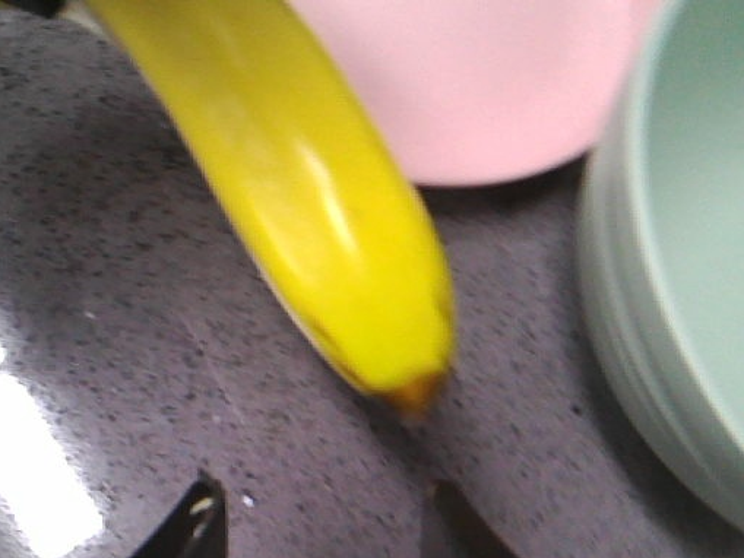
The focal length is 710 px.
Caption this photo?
A banana hangs over a speckled countertop beside pink and pale green dishware.

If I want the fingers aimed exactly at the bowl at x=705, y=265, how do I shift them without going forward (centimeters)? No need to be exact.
14 centimetres to the right / 0 centimetres up

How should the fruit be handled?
Grip it gently to avoid bruising

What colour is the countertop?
Purplish grey with dark speckles

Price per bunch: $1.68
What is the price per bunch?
The price is $1.68 per bunch.

